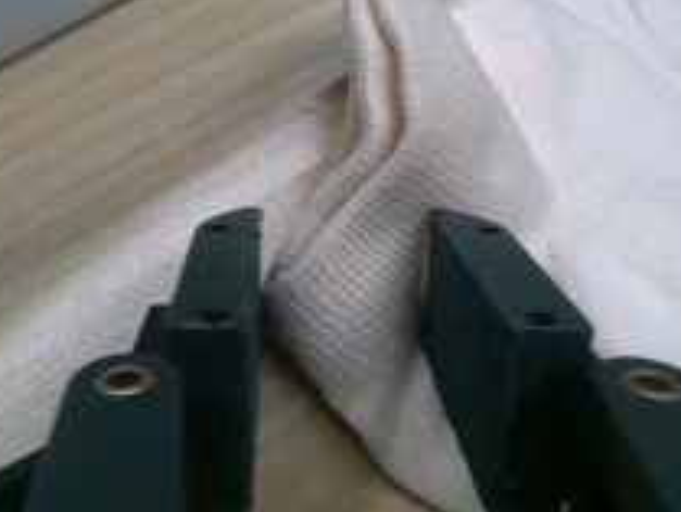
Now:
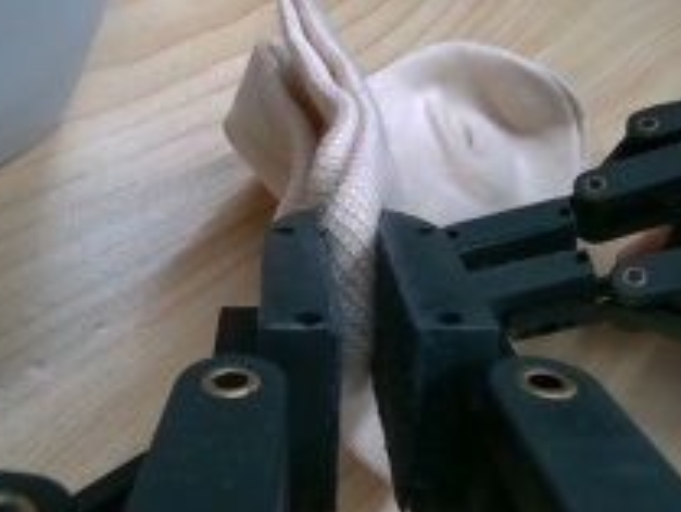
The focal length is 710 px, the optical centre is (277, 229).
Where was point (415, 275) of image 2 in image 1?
on the gripper
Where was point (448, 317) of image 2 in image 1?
on the gripper
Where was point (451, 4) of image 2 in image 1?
out of view
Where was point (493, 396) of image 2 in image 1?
on the gripper
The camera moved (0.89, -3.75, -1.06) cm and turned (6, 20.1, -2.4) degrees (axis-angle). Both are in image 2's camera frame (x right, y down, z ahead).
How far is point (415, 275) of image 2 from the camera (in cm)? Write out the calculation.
Match in image 1: it moves with the camera, so can't triangulate
Depth by eye ~ 8.5 cm
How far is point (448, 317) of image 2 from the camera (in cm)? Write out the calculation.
Match in image 1: it moves with the camera, so can't triangulate
Depth by eye ~ 7.7 cm
